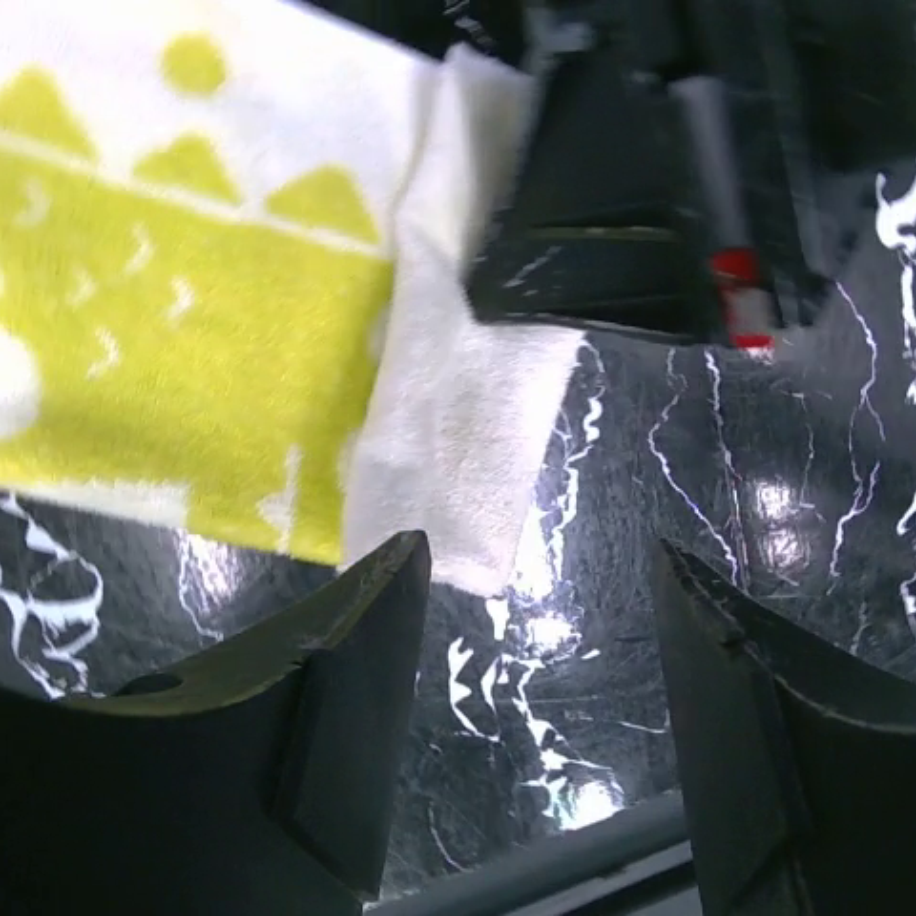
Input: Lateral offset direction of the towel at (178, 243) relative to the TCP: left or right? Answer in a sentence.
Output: For the towel at (178, 243), it's left.
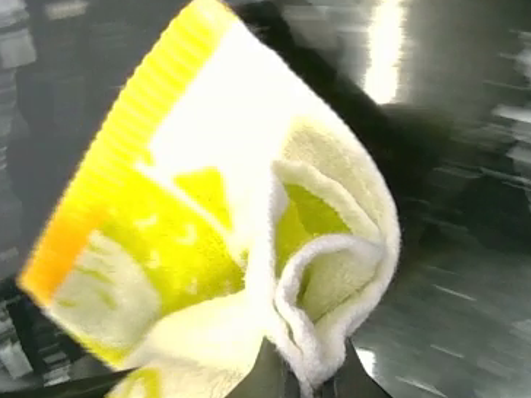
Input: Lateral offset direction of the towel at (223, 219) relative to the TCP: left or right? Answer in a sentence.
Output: For the towel at (223, 219), it's left.
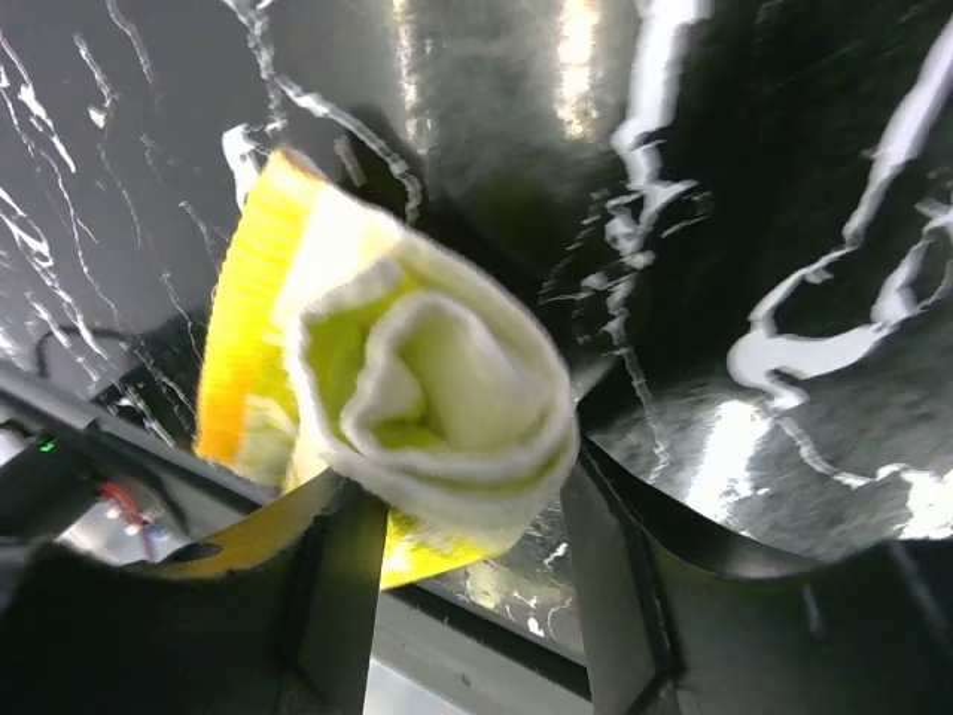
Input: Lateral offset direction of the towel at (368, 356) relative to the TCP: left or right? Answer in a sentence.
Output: For the towel at (368, 356), it's left.
